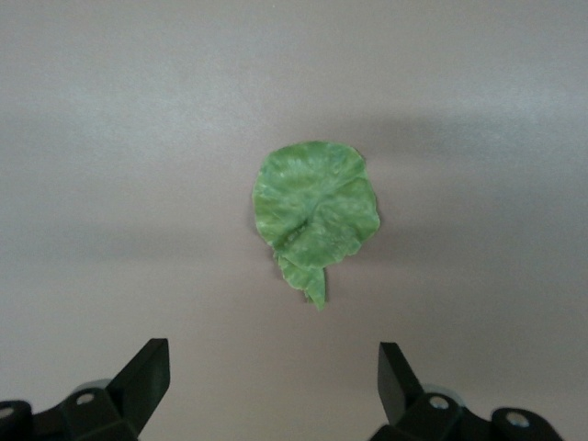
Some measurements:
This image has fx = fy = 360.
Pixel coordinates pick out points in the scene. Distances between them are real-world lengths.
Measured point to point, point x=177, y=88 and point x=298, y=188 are 5.0 inches apart.
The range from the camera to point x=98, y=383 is 13.9 inches.
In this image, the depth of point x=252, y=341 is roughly 13.6 inches.
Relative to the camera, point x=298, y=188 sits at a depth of 12.0 inches.
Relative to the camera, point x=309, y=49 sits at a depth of 11.0 inches.
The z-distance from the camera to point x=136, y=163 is 11.9 inches.
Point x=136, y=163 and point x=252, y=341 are 7.7 inches apart.
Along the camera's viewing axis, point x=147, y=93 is 11.4 inches out.
